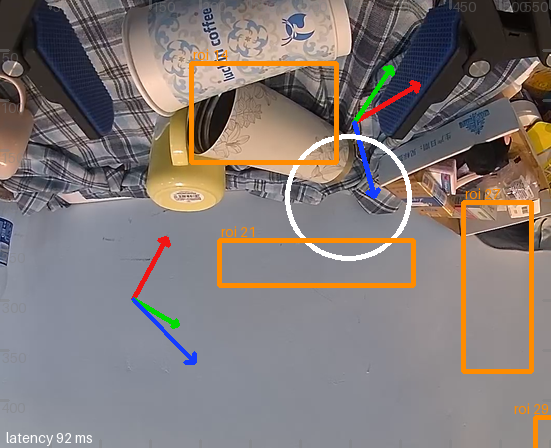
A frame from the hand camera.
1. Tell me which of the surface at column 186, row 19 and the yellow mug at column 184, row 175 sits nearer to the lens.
That would be the surface at column 186, row 19.
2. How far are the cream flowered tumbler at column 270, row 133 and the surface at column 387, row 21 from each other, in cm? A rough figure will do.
I'd say 14 cm.
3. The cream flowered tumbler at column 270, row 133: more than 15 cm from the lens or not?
Yep.
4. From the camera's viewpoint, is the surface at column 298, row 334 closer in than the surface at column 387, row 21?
Nope.
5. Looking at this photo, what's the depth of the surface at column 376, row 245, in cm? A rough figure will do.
Close to 48 cm.
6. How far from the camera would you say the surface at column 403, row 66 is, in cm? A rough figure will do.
It's roughly 9 cm from the lens.
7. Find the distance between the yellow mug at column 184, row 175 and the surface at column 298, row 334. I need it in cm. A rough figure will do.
About 29 cm apart.
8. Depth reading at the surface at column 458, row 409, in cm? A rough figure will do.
Its depth is about 39 cm.
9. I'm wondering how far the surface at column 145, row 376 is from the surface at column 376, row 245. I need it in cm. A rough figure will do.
My estimate is 42 cm.
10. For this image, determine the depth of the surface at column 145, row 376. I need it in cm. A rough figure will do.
Somewhere near 43 cm.
